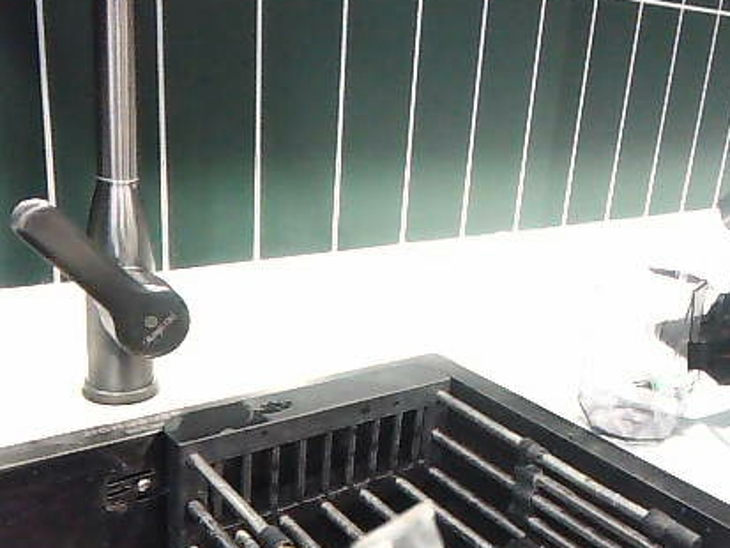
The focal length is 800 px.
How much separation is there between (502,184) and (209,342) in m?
0.347

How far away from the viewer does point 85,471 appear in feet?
1.516

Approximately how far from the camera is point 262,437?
49.8cm

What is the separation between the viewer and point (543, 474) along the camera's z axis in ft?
1.655

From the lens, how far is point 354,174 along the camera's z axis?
2.299 feet

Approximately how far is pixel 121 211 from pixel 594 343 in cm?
30.9

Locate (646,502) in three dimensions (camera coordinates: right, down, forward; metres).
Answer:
(0.164, 0.134, 0.455)

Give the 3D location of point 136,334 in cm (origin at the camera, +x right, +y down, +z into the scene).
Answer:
(-12.8, 3.5, 45.8)

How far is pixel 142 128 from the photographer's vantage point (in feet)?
1.910

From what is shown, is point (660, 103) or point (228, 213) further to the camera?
point (660, 103)

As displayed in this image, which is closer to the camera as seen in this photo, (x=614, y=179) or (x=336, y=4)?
(x=336, y=4)

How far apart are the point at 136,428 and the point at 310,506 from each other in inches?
5.06

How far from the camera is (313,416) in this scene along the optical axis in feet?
1.699

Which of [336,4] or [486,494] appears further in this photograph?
[336,4]

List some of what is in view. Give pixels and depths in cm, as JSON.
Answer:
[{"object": "ribbed drainer", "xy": [539, 543], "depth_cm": 50.7}, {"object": "mug", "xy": [638, 363], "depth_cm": 49.7}]

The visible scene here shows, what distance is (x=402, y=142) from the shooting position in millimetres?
723

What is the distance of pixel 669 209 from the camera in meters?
1.004

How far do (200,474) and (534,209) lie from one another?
0.513 m
